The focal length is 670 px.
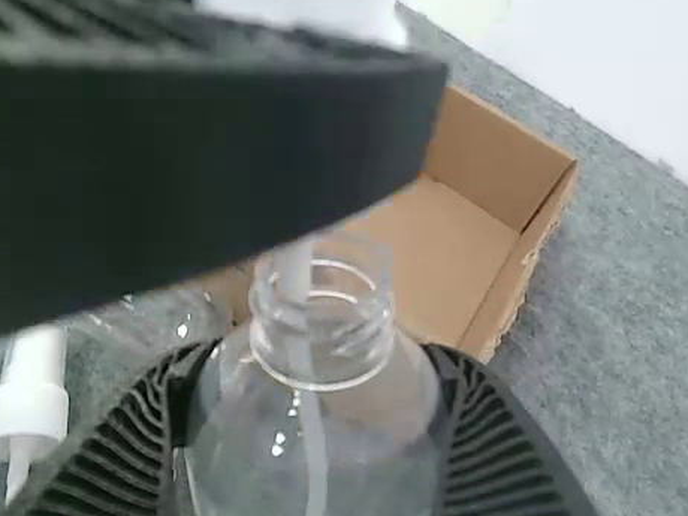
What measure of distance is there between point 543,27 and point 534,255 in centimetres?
26.2

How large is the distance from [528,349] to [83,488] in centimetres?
25.9

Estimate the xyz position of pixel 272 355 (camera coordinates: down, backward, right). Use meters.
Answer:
(0.015, -0.102, -0.011)

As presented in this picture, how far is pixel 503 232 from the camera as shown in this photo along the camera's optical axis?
0.370 m

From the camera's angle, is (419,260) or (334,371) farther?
(419,260)

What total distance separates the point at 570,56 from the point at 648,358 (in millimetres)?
236

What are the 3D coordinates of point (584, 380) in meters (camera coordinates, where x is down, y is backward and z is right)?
(0.056, -0.315, 0.110)

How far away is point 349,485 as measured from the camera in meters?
0.102

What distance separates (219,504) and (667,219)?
0.401m

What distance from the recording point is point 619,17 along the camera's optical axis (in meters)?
0.448

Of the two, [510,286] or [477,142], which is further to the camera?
[477,142]

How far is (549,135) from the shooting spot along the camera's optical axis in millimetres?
456

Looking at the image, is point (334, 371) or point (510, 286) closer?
point (334, 371)

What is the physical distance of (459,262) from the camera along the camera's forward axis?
1.133ft

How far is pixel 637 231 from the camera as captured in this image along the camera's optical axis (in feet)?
1.352

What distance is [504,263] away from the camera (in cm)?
35.1

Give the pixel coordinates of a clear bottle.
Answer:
(314, 495)

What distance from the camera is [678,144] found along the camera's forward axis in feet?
1.513
